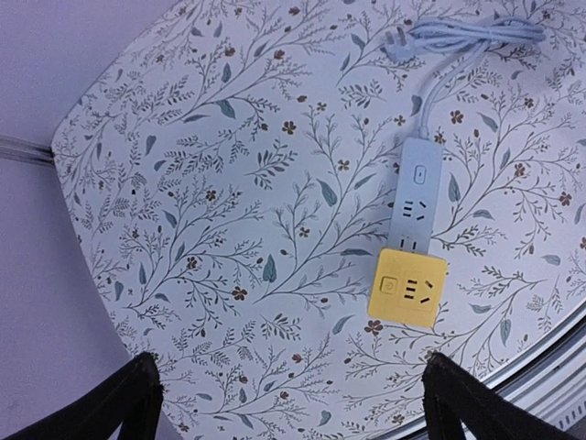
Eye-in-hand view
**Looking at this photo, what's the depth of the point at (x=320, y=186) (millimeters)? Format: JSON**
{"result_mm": 348}

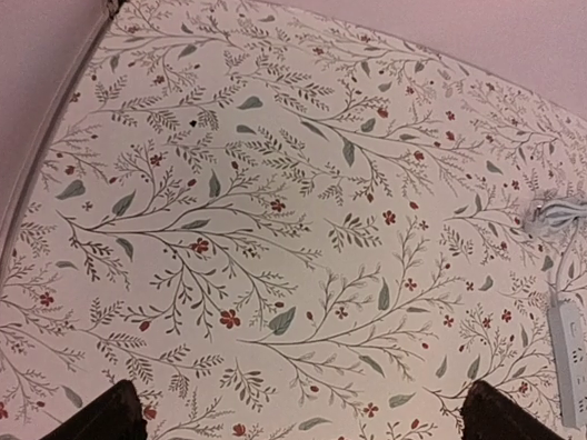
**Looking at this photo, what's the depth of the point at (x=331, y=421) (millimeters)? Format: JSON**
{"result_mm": 325}

